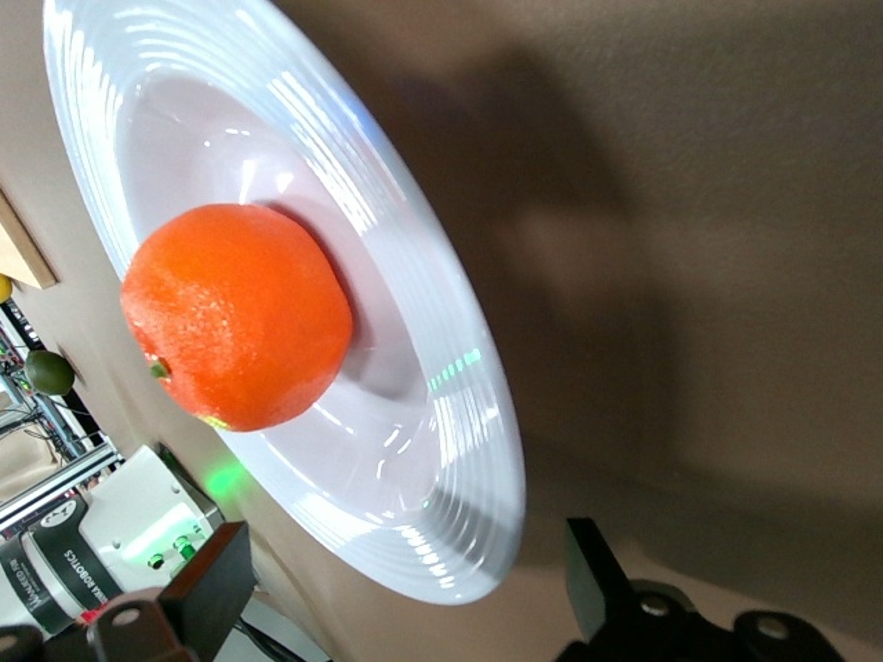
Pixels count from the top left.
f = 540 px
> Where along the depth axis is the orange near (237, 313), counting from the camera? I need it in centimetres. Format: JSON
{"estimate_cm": 14.7}
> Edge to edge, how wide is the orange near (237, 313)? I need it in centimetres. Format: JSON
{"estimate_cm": 6.1}
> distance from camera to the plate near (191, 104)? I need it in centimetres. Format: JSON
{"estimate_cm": 15.4}
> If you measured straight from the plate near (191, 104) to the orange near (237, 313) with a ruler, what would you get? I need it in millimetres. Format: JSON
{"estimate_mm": 64}
